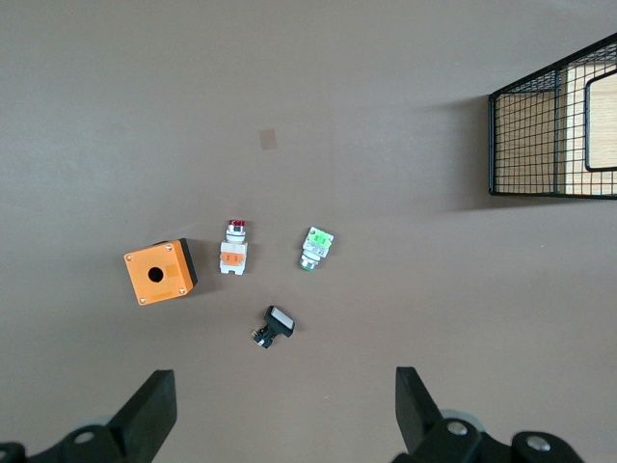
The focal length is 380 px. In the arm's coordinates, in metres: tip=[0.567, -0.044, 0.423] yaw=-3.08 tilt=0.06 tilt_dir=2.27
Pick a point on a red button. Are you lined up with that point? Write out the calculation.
Red button: at (234, 256)
Going straight down, the gripper lands at: (294, 237)
Error right in the image ≈ -0.091 m
Error up in the image ≈ -0.022 m
Image right, in the arm's axes = (cos(yaw), sin(yaw)) = (cos(-3.08), sin(-3.08)) = (-0.998, -0.062)
Image up, in the arm's axes = (-sin(yaw), cos(yaw)) = (0.062, -0.998)
Move = error right × image right + error up × image up = -0.091 × (-0.998, -0.062) + (-0.022) × (0.062, -0.998) = (0.089, 0.028) m
Target = tip + move = (0.567, -0.044) + (0.089, 0.028) = (0.656, -0.016) m
Distance to move = √(0.089² + 0.028²) = 0.093 m
Lined up (within 0.02 m)? 0.093 ≥ 0.02, so no
